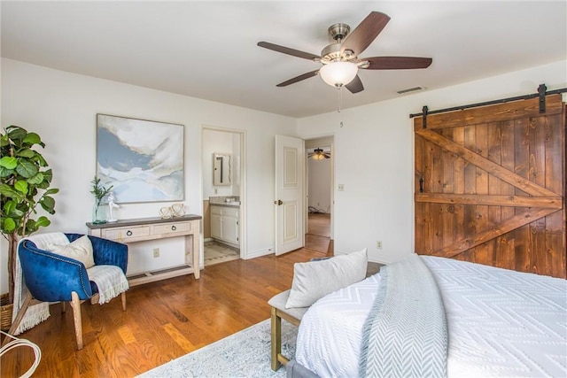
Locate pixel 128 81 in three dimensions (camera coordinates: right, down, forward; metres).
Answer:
(-1.80, -1.24, 3.23)

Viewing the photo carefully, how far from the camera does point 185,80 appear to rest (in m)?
3.15

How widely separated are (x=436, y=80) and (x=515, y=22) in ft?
3.83

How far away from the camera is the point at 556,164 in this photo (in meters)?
2.67

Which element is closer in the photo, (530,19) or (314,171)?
(530,19)

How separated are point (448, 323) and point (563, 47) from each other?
2.76 meters

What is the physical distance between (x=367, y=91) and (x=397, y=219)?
70.2 inches

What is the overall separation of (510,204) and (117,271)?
12.8 feet

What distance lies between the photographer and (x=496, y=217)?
3.01m

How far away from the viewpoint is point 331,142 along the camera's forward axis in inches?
222

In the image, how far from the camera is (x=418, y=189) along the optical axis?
361cm

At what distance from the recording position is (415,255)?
7.27ft

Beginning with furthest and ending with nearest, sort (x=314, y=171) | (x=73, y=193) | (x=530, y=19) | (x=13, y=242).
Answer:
(x=314, y=171)
(x=73, y=193)
(x=13, y=242)
(x=530, y=19)

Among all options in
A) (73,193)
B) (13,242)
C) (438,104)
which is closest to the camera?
(13,242)

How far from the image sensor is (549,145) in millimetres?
2707

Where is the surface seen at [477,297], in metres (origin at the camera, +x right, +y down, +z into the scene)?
(1.03, 0.57, 1.48)

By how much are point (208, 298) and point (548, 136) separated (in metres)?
3.77

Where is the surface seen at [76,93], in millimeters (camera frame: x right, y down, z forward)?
(-2210, -1022, 2984)

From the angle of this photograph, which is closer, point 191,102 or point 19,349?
point 19,349

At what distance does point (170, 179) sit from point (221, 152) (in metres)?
2.30

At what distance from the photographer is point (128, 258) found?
3424 millimetres

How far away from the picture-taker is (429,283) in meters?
1.59

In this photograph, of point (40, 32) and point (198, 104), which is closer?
point (40, 32)
